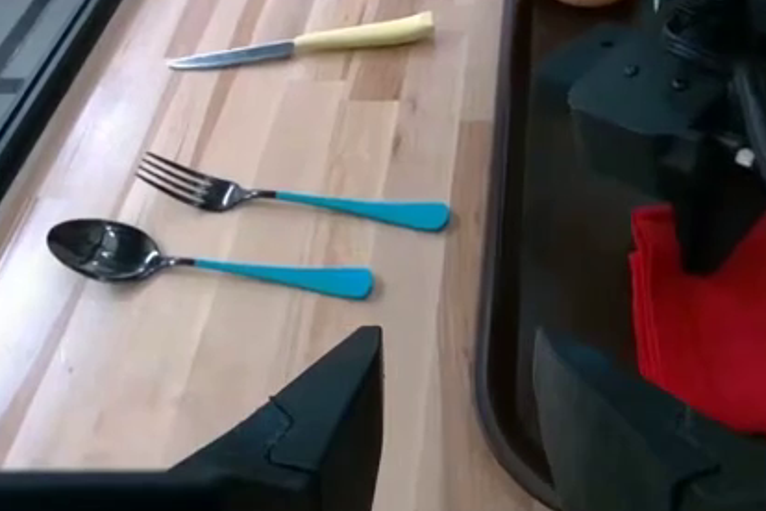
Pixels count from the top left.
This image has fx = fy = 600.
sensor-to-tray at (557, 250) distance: 34 cm
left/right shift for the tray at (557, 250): 7 cm right
